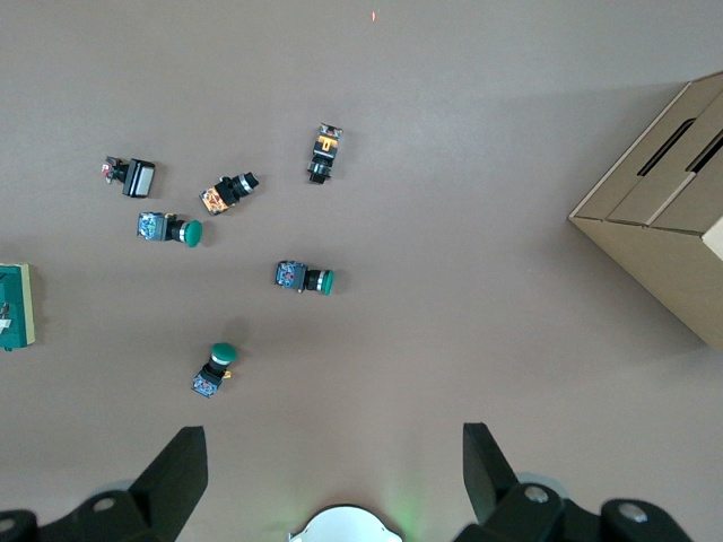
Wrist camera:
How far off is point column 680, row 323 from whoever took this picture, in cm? about 66.9 centimetres
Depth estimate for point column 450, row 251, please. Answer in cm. about 64.0 centimetres
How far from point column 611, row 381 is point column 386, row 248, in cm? about 41.6 centimetres
